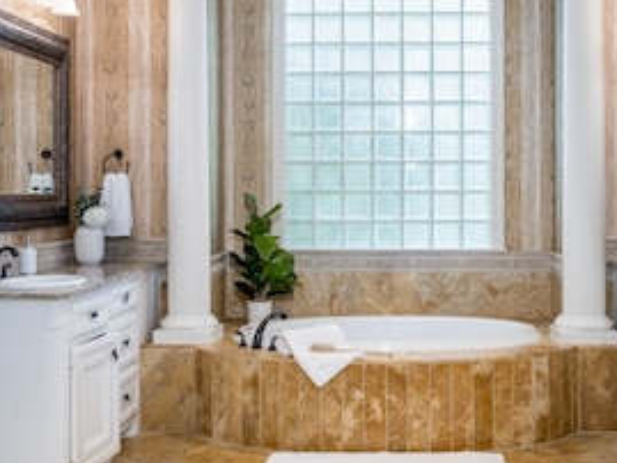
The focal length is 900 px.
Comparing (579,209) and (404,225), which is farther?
(404,225)

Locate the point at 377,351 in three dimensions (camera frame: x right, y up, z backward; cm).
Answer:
(34, -57, -432)

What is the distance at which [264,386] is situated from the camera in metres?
4.27

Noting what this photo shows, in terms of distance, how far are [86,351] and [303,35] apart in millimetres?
2568

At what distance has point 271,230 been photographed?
17.8 ft

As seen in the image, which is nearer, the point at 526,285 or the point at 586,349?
the point at 586,349

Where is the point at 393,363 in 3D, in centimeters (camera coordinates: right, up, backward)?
(39, -60, -412)

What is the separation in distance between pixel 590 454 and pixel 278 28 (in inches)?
120

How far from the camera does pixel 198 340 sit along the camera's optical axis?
4651 mm

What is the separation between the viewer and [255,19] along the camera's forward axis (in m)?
5.48

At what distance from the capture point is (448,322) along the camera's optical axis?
5.21m

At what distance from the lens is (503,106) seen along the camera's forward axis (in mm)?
5336

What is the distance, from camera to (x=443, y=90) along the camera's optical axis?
5424 millimetres

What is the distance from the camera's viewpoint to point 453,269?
537 centimetres

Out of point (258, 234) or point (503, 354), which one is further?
point (258, 234)

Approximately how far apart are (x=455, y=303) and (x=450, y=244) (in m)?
0.37

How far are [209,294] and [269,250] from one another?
429mm

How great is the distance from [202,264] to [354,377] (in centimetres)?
105

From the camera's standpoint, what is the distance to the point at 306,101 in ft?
18.0

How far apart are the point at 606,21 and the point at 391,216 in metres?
1.71

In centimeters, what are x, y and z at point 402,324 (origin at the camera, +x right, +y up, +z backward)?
(55, -54, -524)
